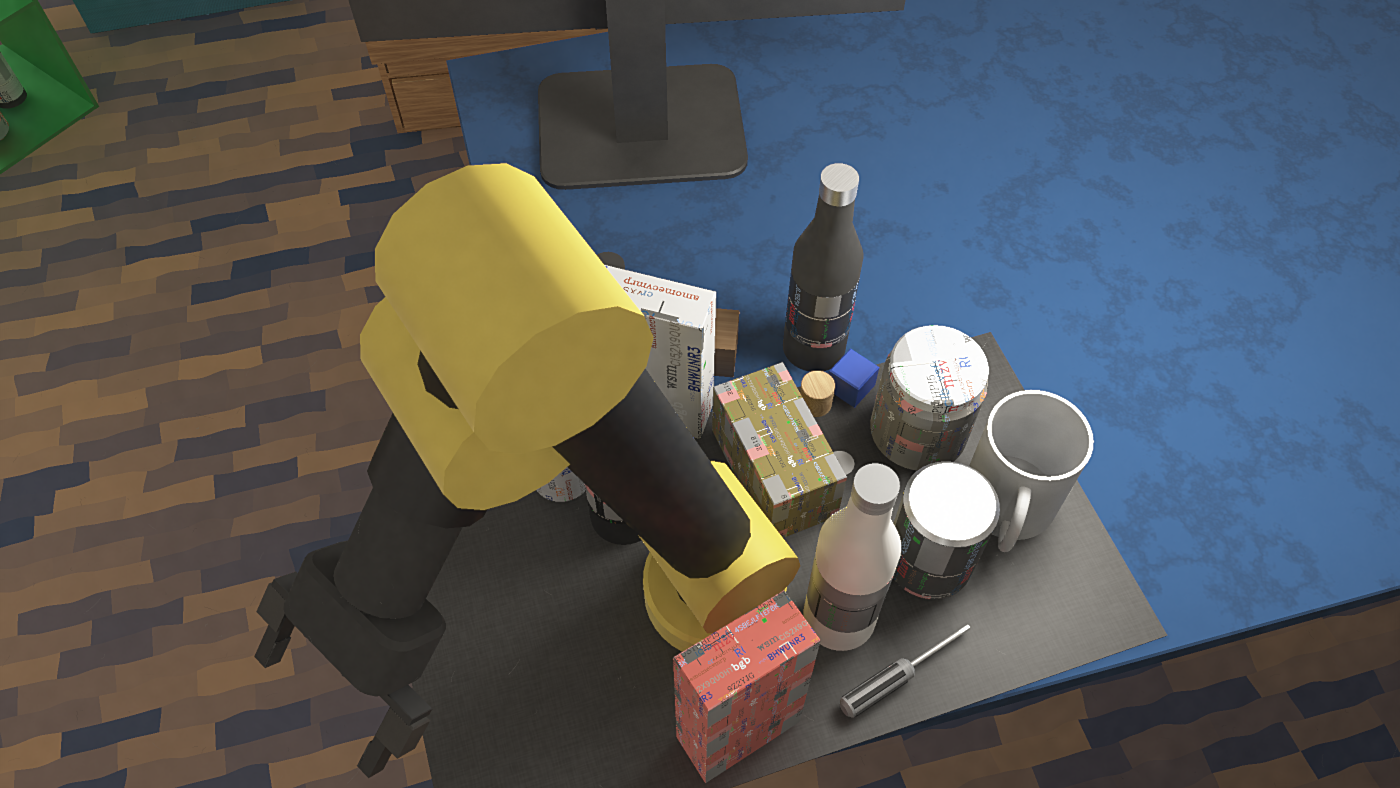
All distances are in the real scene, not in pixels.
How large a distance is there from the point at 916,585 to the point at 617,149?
0.568 m

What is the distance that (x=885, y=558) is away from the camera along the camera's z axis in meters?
0.813

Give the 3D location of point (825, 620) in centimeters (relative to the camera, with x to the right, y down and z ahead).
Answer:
(9.8, 17.6, 89.8)

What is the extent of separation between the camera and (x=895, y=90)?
129.0 cm

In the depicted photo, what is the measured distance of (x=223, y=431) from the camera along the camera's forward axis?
1899 mm

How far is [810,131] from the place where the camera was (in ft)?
4.118

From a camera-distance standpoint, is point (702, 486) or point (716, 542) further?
point (716, 542)

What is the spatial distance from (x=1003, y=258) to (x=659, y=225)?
34.9cm

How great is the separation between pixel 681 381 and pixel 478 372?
1.667 ft

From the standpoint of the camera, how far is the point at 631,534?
0.972 m

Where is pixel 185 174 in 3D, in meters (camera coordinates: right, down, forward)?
(-0.983, -0.419, 2.205)

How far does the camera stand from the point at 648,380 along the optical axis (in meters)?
0.611

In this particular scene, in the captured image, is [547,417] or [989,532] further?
[989,532]

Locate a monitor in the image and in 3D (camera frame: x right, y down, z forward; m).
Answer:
[639, 81], at (-0.061, -0.315, 1.162)

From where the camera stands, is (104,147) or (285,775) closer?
(285,775)

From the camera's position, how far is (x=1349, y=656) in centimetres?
170.0

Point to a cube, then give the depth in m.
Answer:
(853, 377), 1.042 m

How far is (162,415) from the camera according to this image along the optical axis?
191.5 cm

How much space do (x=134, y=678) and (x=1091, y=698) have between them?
138.5cm
